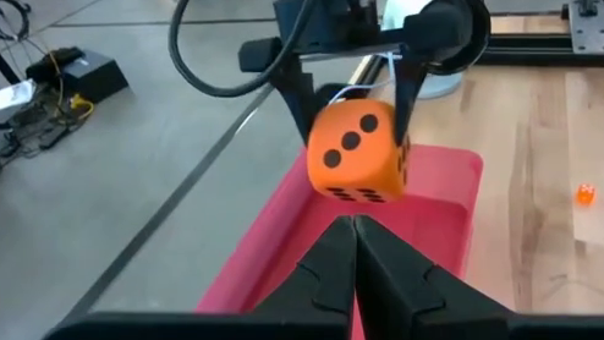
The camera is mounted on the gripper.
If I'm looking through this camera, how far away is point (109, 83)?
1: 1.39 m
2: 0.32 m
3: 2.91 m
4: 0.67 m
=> 3: 2.91 m
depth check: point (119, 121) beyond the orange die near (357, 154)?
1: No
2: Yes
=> 2: Yes
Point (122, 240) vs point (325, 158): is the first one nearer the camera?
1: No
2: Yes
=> 1: No
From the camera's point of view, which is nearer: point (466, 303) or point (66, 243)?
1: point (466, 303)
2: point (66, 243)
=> 1: point (466, 303)
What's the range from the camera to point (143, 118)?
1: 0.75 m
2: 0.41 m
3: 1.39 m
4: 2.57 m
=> 4: 2.57 m
